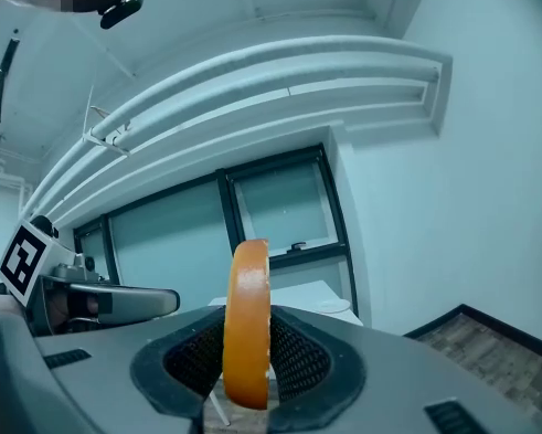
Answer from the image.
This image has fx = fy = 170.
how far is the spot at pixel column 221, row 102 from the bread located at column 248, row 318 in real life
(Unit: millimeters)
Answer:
1135
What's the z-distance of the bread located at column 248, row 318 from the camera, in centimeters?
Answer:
7.4
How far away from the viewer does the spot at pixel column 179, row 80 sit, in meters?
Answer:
0.647
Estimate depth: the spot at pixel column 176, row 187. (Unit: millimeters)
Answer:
1448
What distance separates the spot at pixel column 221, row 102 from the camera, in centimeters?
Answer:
87.9
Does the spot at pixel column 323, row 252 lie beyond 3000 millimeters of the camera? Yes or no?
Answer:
No
